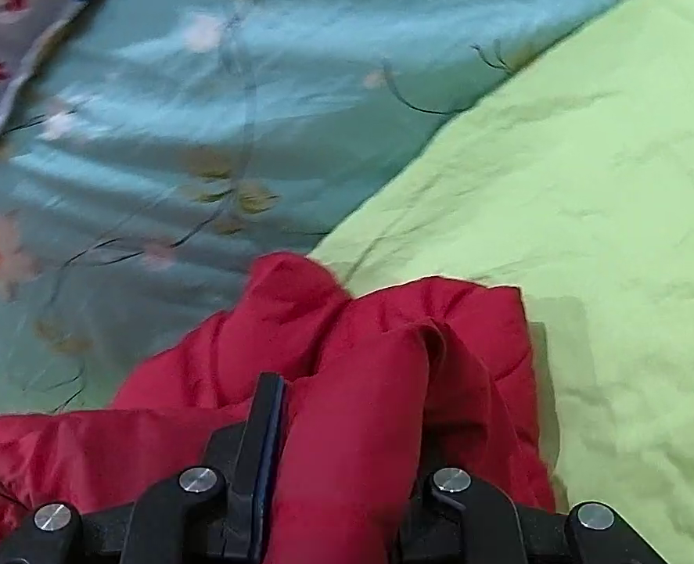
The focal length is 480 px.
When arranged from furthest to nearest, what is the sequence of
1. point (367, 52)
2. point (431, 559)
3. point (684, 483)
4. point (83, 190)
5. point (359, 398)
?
point (83, 190), point (367, 52), point (684, 483), point (359, 398), point (431, 559)

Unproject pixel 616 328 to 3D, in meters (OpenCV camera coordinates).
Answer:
(0.131, 0.023, 0.208)

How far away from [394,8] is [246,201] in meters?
0.188

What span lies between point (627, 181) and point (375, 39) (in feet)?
0.635

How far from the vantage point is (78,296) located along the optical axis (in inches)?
16.18

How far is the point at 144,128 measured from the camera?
13.10 inches

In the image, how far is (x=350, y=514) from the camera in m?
0.075

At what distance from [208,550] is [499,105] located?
12.81 inches

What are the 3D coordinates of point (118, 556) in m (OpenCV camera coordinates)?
(-0.038, 0.047, 0.066)

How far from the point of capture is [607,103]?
10.30 inches

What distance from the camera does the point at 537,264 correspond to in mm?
258

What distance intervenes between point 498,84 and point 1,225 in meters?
0.444

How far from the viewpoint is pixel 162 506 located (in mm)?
71

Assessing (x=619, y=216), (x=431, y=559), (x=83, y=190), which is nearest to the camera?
(x=431, y=559)

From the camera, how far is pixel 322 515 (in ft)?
0.245

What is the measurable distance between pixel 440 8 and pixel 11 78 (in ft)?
1.154

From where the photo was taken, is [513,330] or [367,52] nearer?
[513,330]

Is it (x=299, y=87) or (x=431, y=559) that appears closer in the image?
(x=431, y=559)

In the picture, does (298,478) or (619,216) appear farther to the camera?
(619,216)

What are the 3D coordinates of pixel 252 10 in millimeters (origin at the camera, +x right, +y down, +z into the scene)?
(-66, -195, 302)

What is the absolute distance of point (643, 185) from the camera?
0.225 m

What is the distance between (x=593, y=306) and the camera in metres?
0.222

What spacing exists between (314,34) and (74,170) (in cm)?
22.2
